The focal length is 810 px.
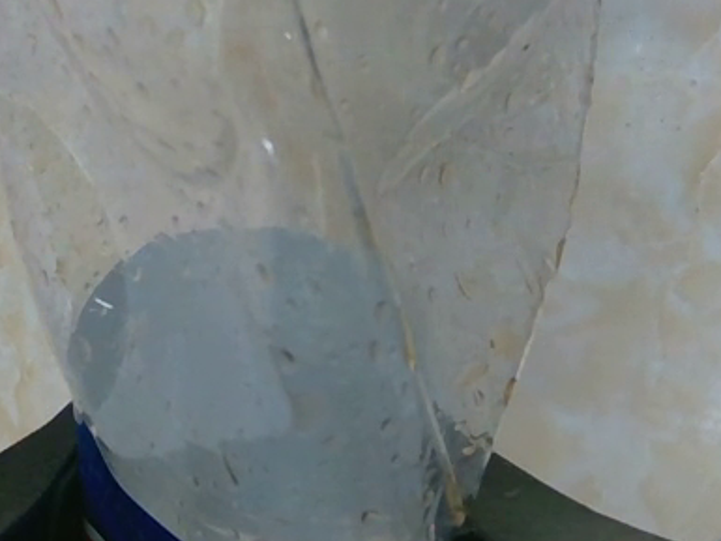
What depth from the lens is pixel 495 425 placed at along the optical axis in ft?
0.761

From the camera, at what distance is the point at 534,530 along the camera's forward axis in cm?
7.8

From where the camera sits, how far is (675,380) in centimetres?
21.9

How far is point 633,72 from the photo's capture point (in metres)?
0.228

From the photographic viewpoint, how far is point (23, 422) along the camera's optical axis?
0.934 ft

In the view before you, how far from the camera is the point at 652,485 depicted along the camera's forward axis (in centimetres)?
21.9

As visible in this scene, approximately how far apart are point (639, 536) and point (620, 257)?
157mm

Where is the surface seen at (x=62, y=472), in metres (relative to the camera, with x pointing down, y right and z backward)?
(0.023, -0.034, -0.088)

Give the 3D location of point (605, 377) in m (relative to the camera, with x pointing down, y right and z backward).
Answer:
(0.028, 0.064, -0.224)

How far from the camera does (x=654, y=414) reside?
0.220 m

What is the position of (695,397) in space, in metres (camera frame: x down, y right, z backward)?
(0.032, 0.083, -0.217)

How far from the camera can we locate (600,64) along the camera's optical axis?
23.1cm

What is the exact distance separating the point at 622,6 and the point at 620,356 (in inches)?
3.72

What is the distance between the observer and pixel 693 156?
222 mm
